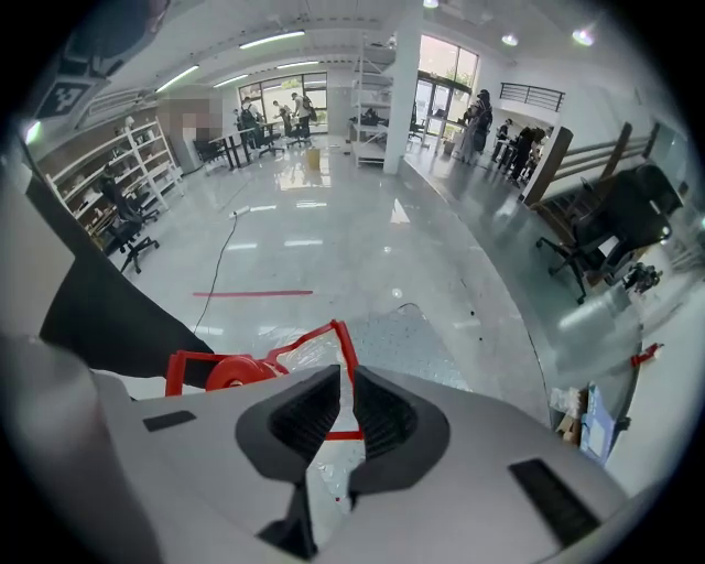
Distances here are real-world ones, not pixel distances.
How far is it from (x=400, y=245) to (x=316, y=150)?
2140 mm

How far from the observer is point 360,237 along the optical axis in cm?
130.6

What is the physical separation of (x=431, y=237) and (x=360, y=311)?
3.175 feet

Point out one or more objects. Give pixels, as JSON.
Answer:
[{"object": "red carrying handle", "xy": [345, 340]}, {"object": "red cap", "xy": [235, 373]}]

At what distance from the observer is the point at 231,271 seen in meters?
1.072

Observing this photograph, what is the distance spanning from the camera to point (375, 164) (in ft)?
8.000

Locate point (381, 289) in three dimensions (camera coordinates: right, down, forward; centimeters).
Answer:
(20.2, 3.0, 102.1)

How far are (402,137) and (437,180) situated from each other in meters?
0.970

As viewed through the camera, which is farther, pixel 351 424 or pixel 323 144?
pixel 323 144

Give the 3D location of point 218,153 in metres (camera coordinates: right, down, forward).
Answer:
(-3.280, -3.291, 2.888)

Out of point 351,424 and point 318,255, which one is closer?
point 351,424

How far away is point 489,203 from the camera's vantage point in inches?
53.72

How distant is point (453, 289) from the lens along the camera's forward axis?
1.039m

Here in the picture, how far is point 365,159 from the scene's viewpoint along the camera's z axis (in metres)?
2.301

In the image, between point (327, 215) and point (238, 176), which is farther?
point (238, 176)

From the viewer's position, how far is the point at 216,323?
0.838 m

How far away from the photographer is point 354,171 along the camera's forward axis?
2.262m

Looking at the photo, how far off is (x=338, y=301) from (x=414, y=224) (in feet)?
3.531
